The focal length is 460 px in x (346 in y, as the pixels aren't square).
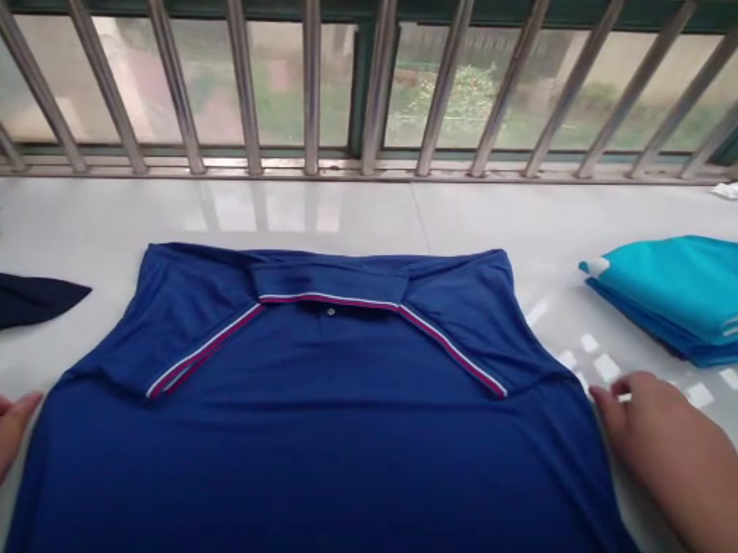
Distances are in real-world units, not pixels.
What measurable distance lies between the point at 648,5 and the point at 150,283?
0.838m

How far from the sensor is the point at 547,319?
65.1 cm

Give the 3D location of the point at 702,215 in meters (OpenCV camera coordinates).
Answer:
(0.573, -0.141, 0.802)

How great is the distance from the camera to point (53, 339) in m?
0.551

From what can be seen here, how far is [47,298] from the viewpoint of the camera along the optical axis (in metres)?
0.588

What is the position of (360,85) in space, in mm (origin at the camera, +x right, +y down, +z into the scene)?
(-13, -409, 676)

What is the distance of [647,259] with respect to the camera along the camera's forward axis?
2.037 ft

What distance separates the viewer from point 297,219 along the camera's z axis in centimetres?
86.0

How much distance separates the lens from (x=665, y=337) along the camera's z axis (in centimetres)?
57.3

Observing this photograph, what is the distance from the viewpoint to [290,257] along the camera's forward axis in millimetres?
615

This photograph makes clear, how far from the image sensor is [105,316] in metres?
0.573

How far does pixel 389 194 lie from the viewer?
0.798 meters

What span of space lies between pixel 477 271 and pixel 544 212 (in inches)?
9.48

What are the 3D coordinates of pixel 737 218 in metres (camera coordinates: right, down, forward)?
(0.630, -0.133, 0.802)

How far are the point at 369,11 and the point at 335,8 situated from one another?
4.8 cm
